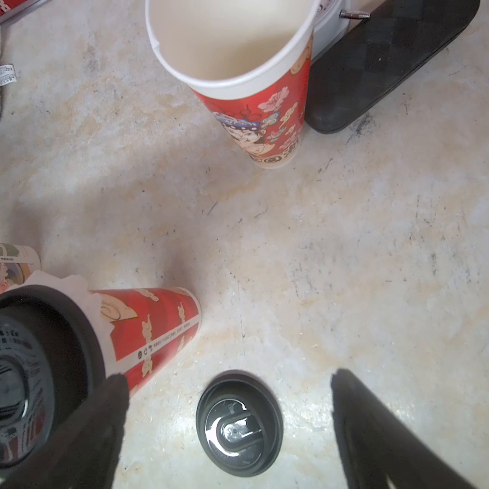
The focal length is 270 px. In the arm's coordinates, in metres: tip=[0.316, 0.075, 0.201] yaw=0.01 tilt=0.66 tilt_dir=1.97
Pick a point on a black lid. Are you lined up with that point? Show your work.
Black lid: at (238, 411)
Going straight down, the gripper lands at: (280, 321)
Offset right in the picture ≈ -0.041 m
Offset up in the picture ≈ -0.081 m
Picture right, in the arm's axes = (cos(yaw), sin(yaw)) = (cos(0.01), sin(0.01)) = (1.000, 0.010)
Picture up, in the arm's axes = (-sin(yaw), cos(yaw)) = (-0.010, 1.000)
Move = offset right * picture right + offset up * picture up = -0.041 * (1.000, 0.010) + (-0.081) * (-0.010, 1.000) = (-0.040, -0.081) m
Goal = tip + move = (0.316, 0.075) + (-0.040, -0.081) = (0.276, -0.006) m
Distance to move = sqrt((-0.040)^2 + (-0.081)^2) = 0.090 m
Lined up (within 0.02 m)? 0.090 >= 0.02, so no
